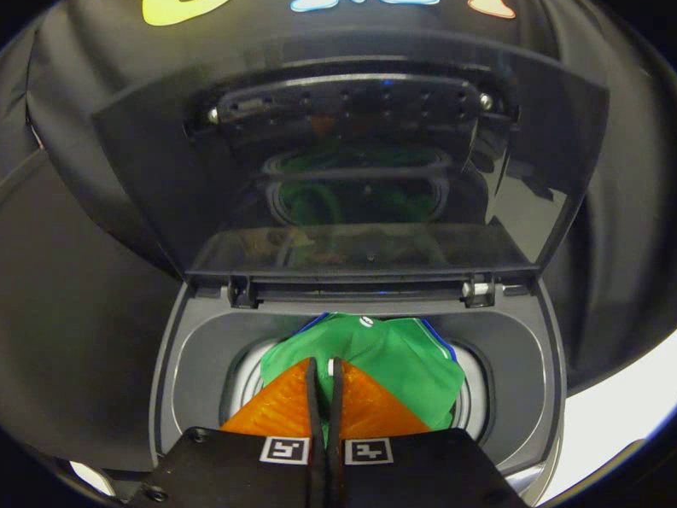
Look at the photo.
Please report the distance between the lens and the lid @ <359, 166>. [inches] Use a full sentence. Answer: The distance from the camera to the lid @ <359, 166> is 6.3 inches.
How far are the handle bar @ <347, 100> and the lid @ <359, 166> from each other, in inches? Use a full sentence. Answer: distance from the handle bar @ <347, 100> to the lid @ <359, 166> is roughly 1.9 inches
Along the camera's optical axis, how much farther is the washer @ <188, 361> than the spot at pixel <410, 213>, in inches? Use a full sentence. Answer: The offset in depth of the washer @ <188, 361> relative to the spot at pixel <410, 213> is 2.0 inches.
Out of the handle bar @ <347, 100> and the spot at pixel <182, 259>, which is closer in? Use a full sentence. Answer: Between the handle bar @ <347, 100> and the spot at pixel <182, 259>, the lens is nearest to the handle bar @ <347, 100>.
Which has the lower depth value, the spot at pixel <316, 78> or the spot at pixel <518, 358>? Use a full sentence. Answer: From the camera's viewpoint, the closer of the spot at pixel <316, 78> and the spot at pixel <518, 358> is the spot at pixel <316, 78>.
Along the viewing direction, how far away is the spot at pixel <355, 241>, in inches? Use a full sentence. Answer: Relative to the camera, the spot at pixel <355, 241> sits at a depth of 8.5 inches.
